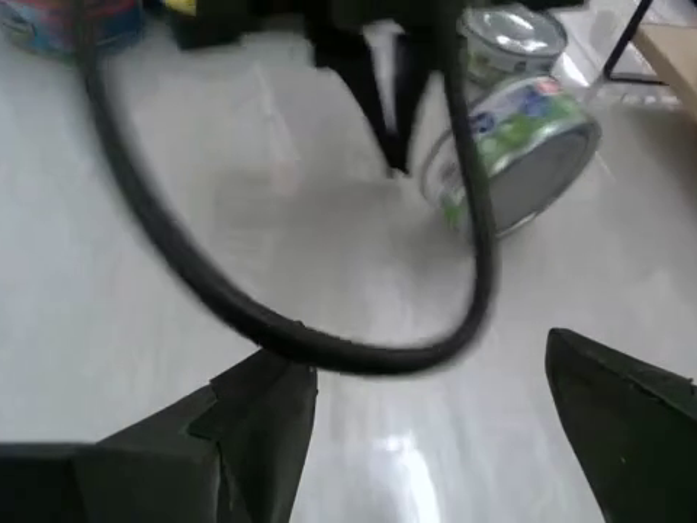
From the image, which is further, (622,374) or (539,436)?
(539,436)

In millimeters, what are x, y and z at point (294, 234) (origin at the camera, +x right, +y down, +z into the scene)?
(-27, -14, 241)

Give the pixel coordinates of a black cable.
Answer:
(285,327)

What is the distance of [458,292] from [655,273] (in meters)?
0.12

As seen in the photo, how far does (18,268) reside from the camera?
216mm

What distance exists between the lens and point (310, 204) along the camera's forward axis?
25.4 cm

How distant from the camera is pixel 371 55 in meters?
0.21

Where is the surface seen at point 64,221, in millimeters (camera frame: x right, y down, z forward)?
(-131, -19, 232)

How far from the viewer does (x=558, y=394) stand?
0.314 feet

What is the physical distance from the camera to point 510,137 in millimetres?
191

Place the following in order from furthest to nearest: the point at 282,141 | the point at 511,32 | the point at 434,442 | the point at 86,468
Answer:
the point at 511,32 → the point at 282,141 → the point at 434,442 → the point at 86,468

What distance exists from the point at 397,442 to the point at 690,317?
0.18m

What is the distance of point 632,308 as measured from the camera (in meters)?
0.24

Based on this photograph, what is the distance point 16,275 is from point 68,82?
5.26 inches

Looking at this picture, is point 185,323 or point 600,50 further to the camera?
point 600,50

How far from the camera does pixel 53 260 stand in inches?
8.63

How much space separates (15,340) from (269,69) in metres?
0.21

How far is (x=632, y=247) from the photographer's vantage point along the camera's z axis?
0.860ft
